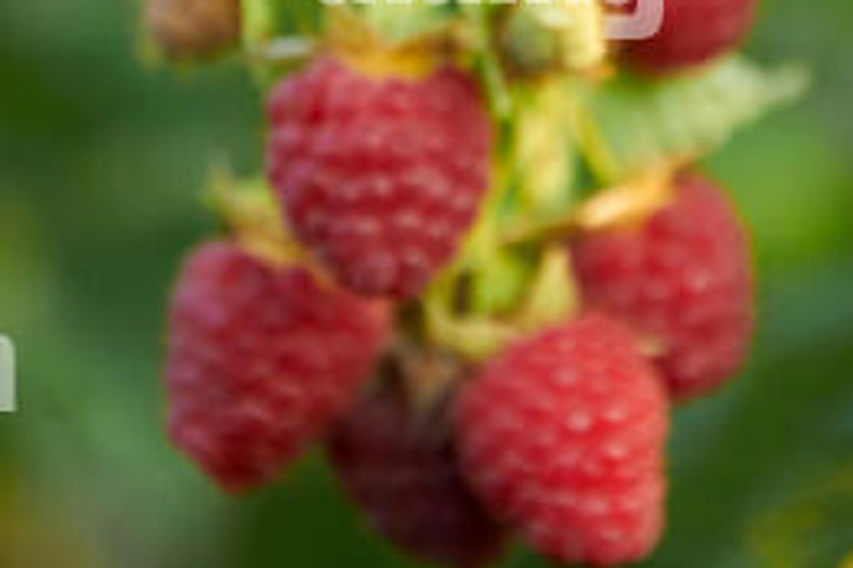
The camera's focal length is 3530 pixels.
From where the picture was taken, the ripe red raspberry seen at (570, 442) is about 12.8 inches away.
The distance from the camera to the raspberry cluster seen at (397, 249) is 12.4 inches.
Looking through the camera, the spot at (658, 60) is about 13.6 inches away.
